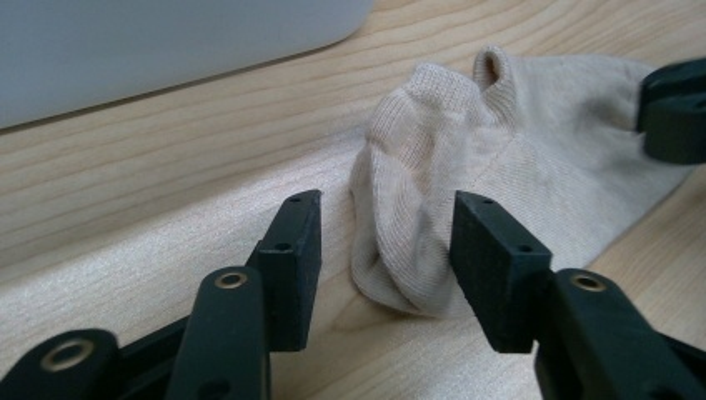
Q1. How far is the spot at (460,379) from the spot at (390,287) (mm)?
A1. 36 millimetres

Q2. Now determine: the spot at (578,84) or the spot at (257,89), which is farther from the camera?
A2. the spot at (578,84)

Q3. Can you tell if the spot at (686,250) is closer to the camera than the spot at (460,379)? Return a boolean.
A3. false

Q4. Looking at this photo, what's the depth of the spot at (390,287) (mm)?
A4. 96 millimetres

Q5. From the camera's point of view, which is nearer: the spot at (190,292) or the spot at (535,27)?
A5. the spot at (190,292)

